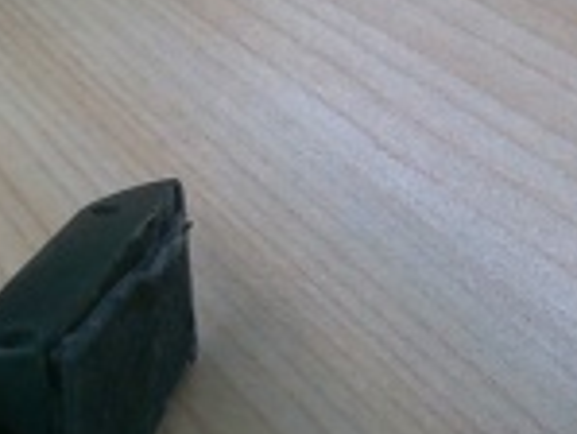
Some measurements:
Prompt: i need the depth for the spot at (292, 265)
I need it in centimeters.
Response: 11.2

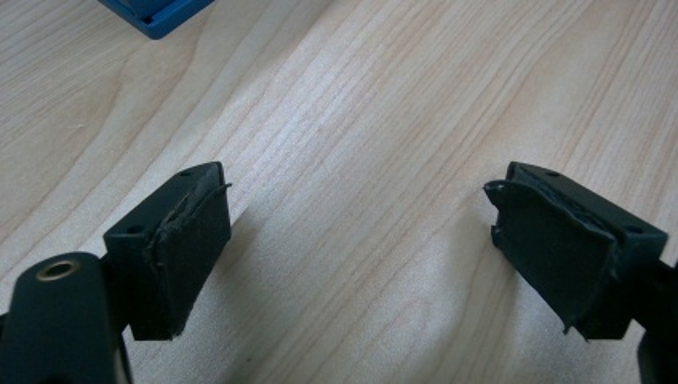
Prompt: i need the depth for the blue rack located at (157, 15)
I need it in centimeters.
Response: 13.1

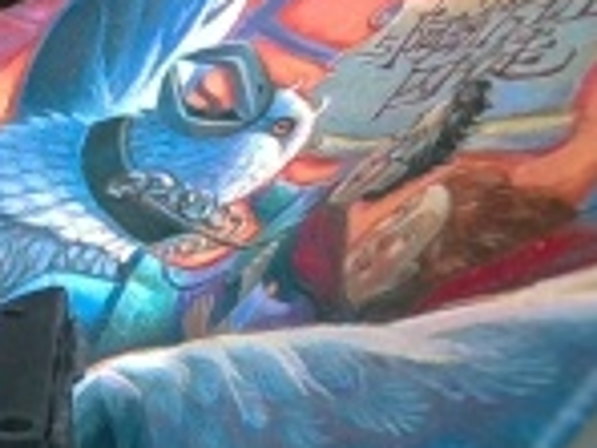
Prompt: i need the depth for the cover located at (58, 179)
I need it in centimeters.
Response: 13.4

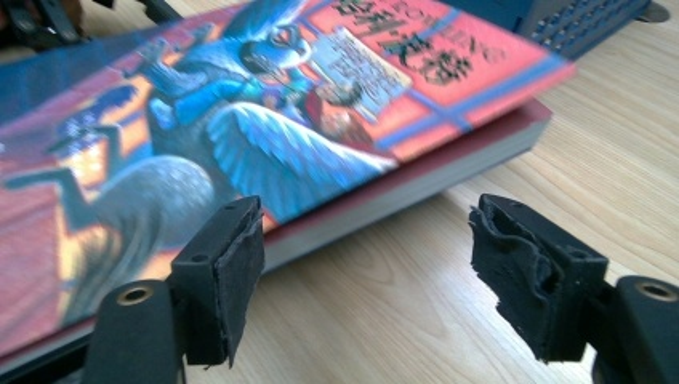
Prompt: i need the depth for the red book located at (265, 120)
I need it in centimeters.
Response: 16.2

